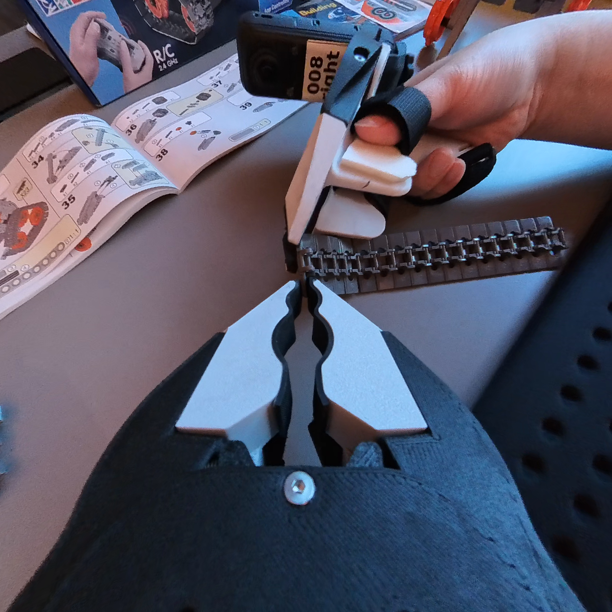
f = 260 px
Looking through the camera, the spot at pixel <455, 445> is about 2.4 in away.
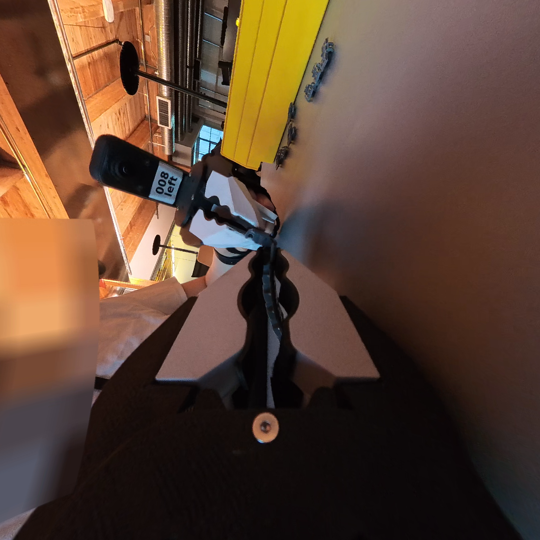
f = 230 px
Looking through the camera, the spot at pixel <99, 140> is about 7.7 in away.
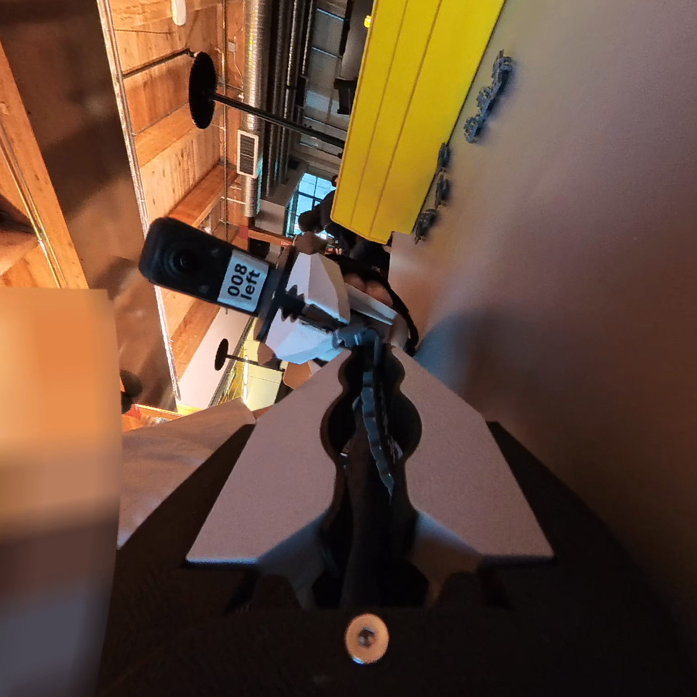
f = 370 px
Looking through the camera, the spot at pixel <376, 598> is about 8.0 in away.
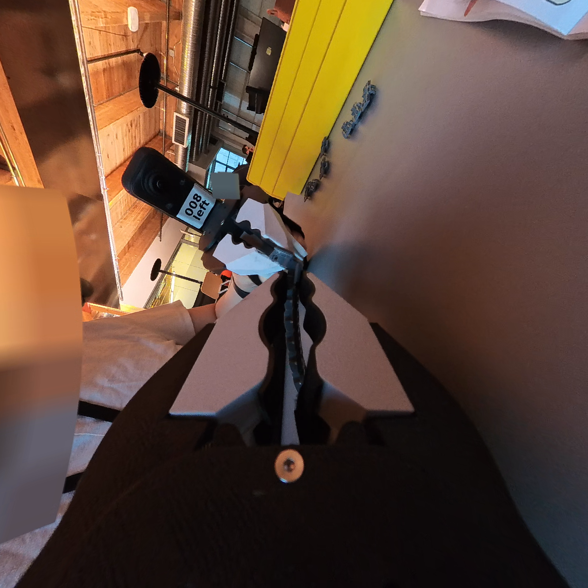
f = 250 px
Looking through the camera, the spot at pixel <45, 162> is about 107.9 in away.
